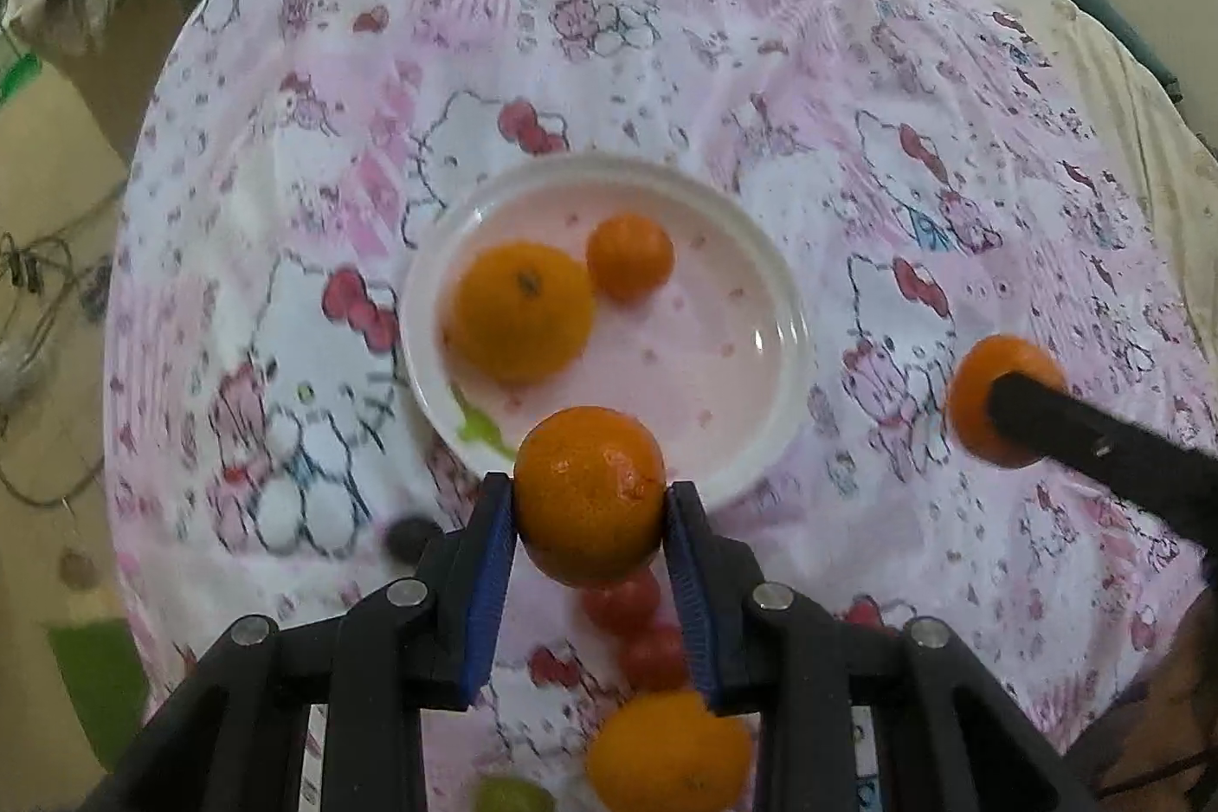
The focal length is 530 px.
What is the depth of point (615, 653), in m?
0.20
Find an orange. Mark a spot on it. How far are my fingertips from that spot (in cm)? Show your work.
Where the fingertips would meet: at (586, 499), depth ≈ 13.1 cm
Orange: at (589, 493), depth ≈ 10.7 cm
Ahead = object depth - fingertip depth = 10.7 - 13.1 = -2.4 cm
Right of the fingertips ≈ 0.1 cm
Down from the fingertips ≈ -0.7 cm
Total distance = √(ahead² + right² + down²) = √((-2.4)² + 0.1² + (-0.7)²) = 2.5 cm
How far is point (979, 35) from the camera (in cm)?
49.3
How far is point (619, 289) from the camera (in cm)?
26.0
